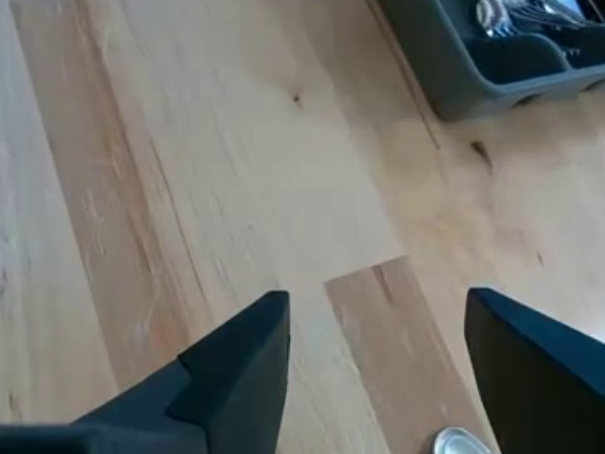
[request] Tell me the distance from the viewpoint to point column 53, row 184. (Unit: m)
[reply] 0.212 meters.
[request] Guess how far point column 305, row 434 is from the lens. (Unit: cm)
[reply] 20.4 centimeters.
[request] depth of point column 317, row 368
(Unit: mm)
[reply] 214 millimeters.
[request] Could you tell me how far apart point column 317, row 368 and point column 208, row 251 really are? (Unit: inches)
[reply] 2.5 inches.
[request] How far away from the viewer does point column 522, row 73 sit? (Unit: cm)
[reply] 27.1 centimeters.
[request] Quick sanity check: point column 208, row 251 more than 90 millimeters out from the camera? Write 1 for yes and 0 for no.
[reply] 1
